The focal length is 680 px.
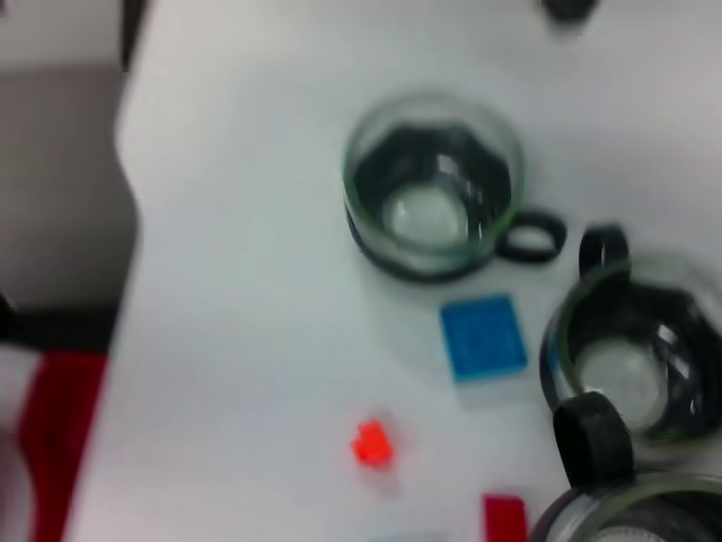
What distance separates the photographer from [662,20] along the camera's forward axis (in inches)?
14.83

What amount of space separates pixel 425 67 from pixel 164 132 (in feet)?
0.467

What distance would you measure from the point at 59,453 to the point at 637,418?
0.647 m

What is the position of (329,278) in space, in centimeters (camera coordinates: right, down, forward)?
(-1.8, 0.2, 32.6)

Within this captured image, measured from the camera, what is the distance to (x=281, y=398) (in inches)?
12.00

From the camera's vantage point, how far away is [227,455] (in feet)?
0.972

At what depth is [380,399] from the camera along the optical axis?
0.997 feet

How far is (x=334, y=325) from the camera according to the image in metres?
0.317

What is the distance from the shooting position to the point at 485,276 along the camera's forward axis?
324mm

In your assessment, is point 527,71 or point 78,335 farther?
point 78,335

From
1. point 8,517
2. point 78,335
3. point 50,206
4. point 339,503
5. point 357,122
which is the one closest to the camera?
point 339,503

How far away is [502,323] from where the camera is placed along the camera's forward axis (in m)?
0.309

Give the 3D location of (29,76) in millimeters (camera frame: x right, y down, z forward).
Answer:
(-306, -179, 625)

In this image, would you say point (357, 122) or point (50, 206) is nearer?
point (357, 122)

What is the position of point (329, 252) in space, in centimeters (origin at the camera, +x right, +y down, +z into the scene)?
(-1.8, -1.0, 33.1)

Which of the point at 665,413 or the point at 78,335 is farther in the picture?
the point at 78,335

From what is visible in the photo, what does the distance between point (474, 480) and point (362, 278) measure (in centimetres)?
10.4

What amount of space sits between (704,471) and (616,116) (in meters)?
0.178

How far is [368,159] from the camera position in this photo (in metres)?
0.317

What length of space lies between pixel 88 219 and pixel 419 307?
638 mm

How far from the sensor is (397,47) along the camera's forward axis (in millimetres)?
373

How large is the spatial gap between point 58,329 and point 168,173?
31.40 inches

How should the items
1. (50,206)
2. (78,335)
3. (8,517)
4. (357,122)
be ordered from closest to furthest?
(357,122)
(8,517)
(50,206)
(78,335)
